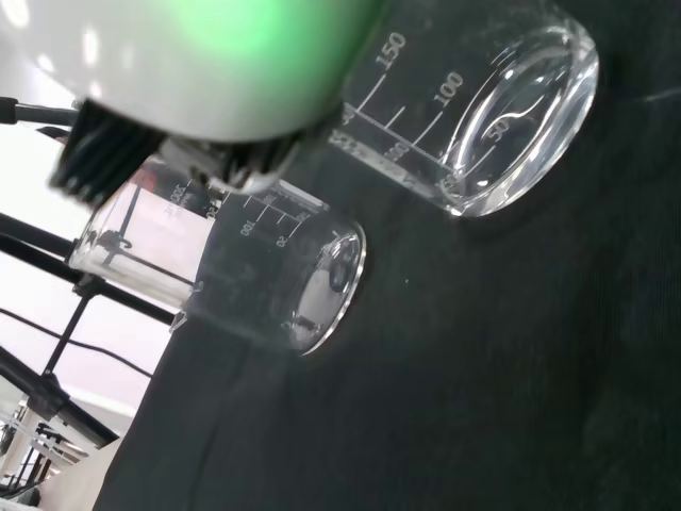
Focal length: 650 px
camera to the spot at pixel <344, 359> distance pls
about 22.9 centimeters
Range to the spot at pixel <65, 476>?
about 74.3 centimeters
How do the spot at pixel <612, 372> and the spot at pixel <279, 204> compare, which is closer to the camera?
the spot at pixel <612, 372>
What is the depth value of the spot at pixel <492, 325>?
about 16.2 centimeters
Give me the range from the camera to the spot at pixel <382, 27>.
about 14.8 centimeters
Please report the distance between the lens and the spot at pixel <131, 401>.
about 184.7 centimeters
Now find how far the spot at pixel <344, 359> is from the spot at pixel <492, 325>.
about 7.9 centimeters
